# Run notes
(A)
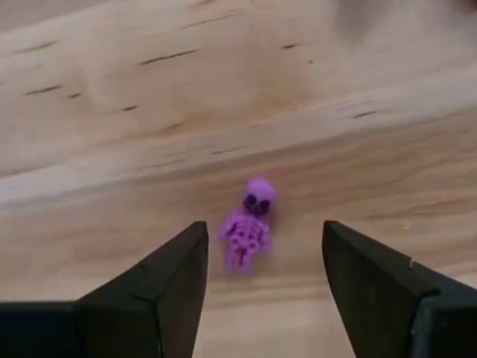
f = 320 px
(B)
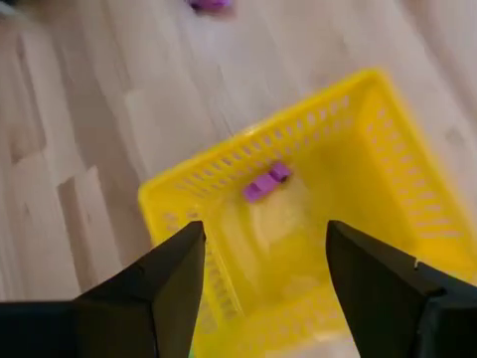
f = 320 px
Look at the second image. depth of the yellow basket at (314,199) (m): 0.218
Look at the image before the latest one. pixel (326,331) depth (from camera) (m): 0.133
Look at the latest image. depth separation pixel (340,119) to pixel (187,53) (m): 0.067
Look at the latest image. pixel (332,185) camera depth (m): 0.216
